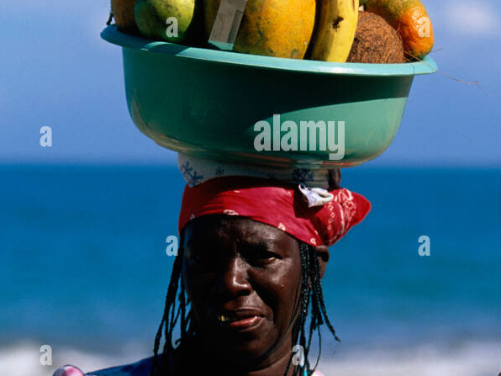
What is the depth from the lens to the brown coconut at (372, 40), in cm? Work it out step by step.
Edges: (347, 59), (405, 59)
True span across the line of sight ≈ 13.9 cm
Span in the image = 405 − 347 = 58 px
Focal length ≈ 1080 px
Depth = focal length × true span / span in the image = 1080 × 13.9 / 58 = 258.8 cm
